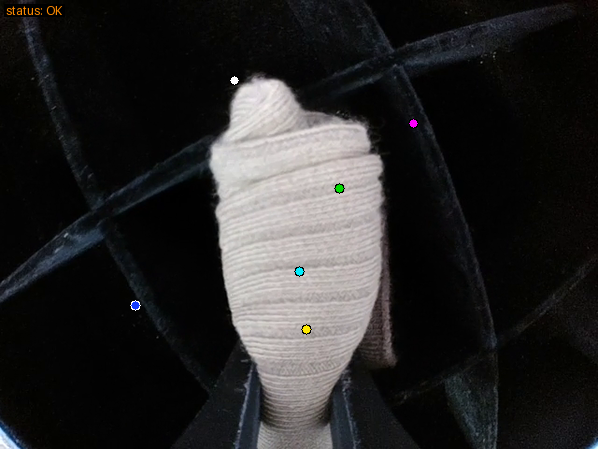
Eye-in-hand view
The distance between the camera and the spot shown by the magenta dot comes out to 6.5 centimetres.
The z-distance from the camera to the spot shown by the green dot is 6.2 centimetres.
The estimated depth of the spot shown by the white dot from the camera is 10.7 centimetres.
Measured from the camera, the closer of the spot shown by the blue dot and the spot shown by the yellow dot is the spot shown by the yellow dot.
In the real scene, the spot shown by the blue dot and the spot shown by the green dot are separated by 10.6 centimetres, point to point.
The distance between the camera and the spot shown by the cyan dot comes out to 6.3 centimetres.
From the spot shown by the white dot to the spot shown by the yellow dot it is 8.8 centimetres.
